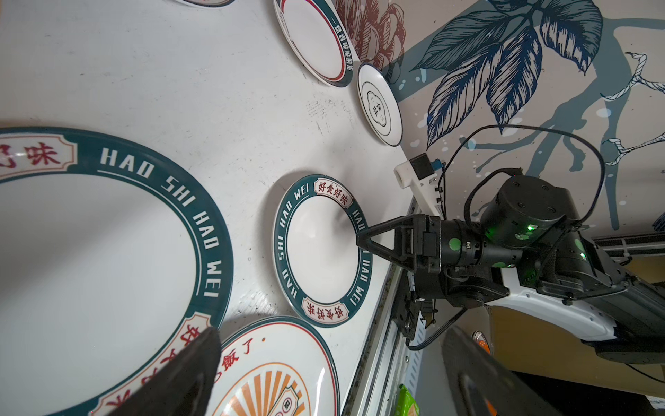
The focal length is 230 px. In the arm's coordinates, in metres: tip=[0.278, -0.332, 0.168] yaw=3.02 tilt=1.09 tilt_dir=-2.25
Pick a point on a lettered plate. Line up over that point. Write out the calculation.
Lettered plate: pixel (275, 377)
Spot straight below the gripper: (197, 323)
Offset right in the image ≈ 0.079 m
Offset up in the image ≈ -0.049 m
Image right, in the arm's axes = (cos(yaw), sin(yaw)) = (cos(3.02), sin(3.02)) = (-0.993, 0.121)
Image up, in the arm's axes = (-sin(yaw), cos(yaw)) = (-0.121, -0.993)
Move = offset right × image right + offset up × image up = 0.079 × (-0.993, 0.121) + (-0.049) × (-0.121, -0.993) = (-0.073, 0.058) m
Goal = tip + move = (0.278, -0.332) + (-0.073, 0.058) = (0.205, -0.274) m
Length of the move = √((-0.073)² + 0.058²) = 0.093 m
Lined up already (within 0.02 m)? 0.093 ≥ 0.02, so no
